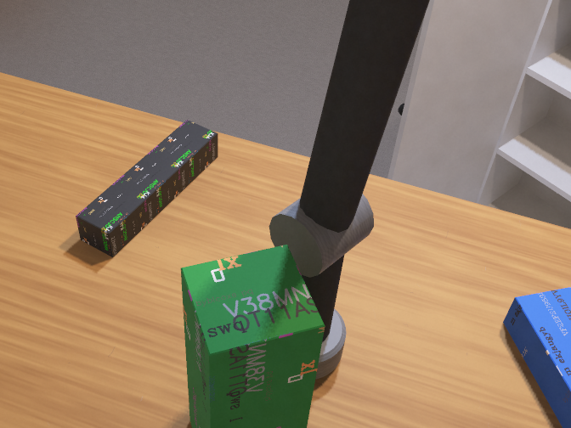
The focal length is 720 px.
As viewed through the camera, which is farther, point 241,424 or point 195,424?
point 195,424

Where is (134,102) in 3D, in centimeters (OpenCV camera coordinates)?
(-48.4, -35.8, 231.4)

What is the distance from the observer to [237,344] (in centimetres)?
41.9

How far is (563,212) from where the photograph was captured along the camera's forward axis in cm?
206.1

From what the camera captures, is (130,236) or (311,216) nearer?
(311,216)

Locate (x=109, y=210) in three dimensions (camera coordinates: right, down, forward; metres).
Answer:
(-0.174, -0.004, 0.710)

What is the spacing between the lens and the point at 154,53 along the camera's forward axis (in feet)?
8.23

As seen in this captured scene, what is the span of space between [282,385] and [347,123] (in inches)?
6.85

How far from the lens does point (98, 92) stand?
2.33 meters

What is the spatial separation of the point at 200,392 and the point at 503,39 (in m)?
1.28

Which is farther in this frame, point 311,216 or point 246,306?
point 311,216

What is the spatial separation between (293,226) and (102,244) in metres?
0.27

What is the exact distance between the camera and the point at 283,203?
2.573ft

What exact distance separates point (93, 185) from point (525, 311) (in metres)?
0.46

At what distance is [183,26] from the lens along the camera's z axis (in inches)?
103.91

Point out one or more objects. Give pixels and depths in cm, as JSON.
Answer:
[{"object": "box", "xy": [147, 188], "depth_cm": 73.4}]

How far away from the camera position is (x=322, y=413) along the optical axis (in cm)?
61.2

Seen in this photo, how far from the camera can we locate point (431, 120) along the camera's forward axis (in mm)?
1576
